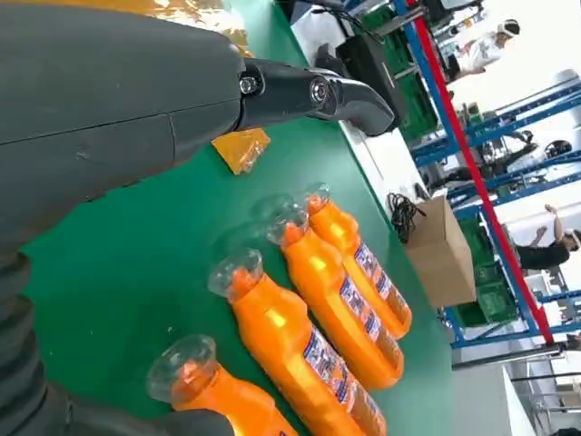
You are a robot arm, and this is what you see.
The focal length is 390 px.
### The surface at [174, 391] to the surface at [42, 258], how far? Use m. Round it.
Around 0.13 meters, point to point.

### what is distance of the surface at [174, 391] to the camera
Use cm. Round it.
29 centimeters from the camera.

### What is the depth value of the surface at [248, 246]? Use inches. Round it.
I'd estimate 18 inches.

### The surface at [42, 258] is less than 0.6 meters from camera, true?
Yep.

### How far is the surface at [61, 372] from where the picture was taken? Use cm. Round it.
The depth is 25 centimeters.

